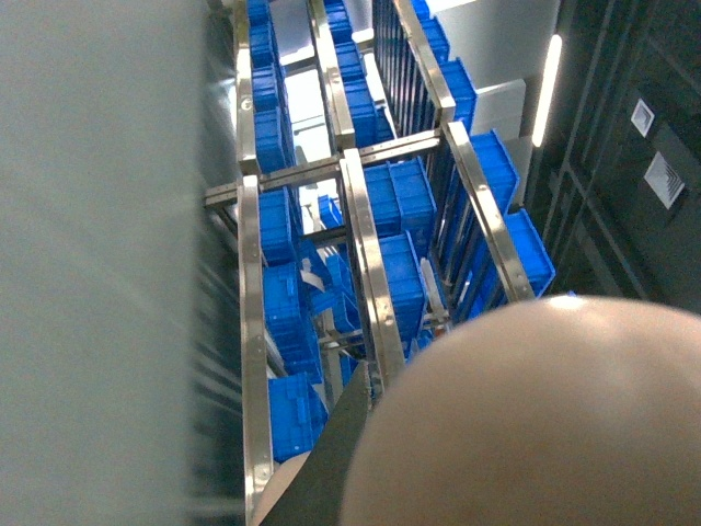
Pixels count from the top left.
In this image, is the surface at column 571, row 421 over 1.1 inches away from the camera?
Yes.

Would you say the surface at column 524, row 244 sits under 180 inches away from the camera?
Yes.

From this vantage point, how far off is the surface at column 506, row 356?
Looks like 2.9 inches.

The surface at column 294, row 308 and the surface at column 639, row 322: which one is nearer to the camera?
The surface at column 639, row 322 sits closer.

At what distance from the camera does the surface at column 513, row 315 appear?
3.2 inches or so.

Depth reading at the surface at column 624, row 442?
2.4 inches, roughly.

